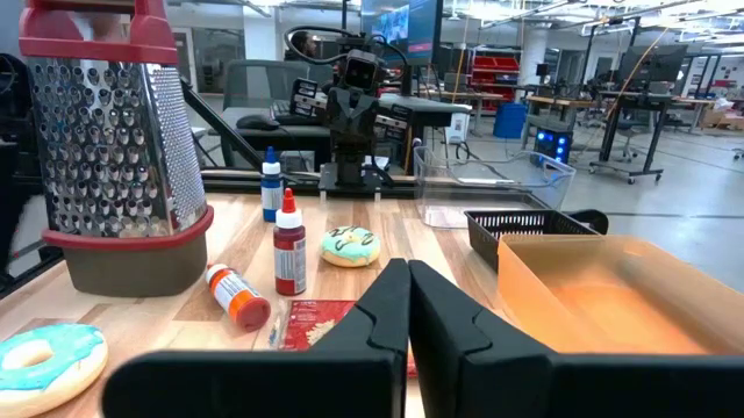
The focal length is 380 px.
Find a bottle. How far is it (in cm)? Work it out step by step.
Pixel: (287, 230)
Opposite edges: (289, 188), (289, 295)
Size in the image = 295 - 188 = 107 px
True size ≈ 12.0 cm
Distance = focal length × true size / size in the image = 380 × 12.0 / 107 = 42.6 cm
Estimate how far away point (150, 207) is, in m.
0.374
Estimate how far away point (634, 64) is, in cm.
409.2
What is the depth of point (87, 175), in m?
0.357
